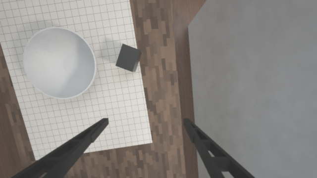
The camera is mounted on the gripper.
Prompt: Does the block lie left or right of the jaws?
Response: Left.

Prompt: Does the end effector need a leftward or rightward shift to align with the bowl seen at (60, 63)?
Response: Left.

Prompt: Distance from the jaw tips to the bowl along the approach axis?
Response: 23 centimetres.

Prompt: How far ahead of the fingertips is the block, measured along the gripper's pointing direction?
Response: 18 centimetres.

